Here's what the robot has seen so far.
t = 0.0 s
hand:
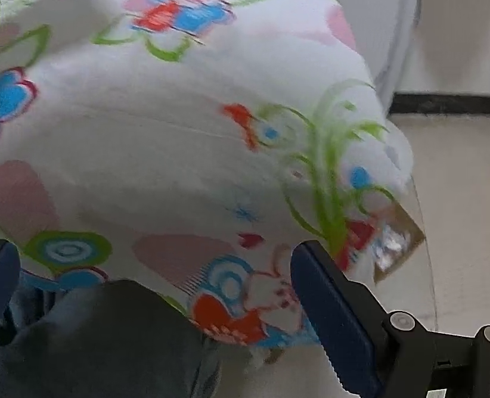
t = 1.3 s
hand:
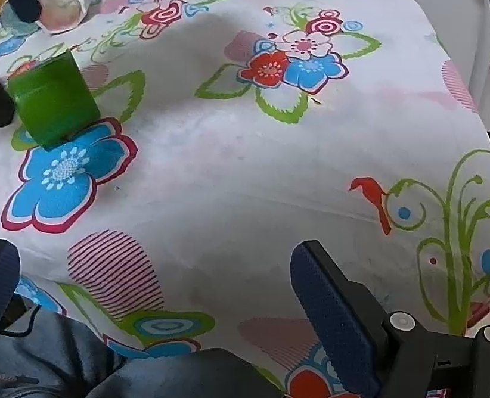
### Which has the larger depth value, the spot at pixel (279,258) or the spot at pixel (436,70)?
spot at pixel (436,70)

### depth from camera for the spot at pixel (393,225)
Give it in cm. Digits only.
14.3

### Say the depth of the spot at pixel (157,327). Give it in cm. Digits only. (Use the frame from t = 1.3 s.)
18.2

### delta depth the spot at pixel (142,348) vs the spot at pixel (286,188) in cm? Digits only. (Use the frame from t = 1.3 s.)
4.1

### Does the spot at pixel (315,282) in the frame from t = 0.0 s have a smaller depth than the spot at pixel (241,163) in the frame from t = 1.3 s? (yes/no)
Yes

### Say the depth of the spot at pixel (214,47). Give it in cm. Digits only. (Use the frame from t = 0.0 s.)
20.1

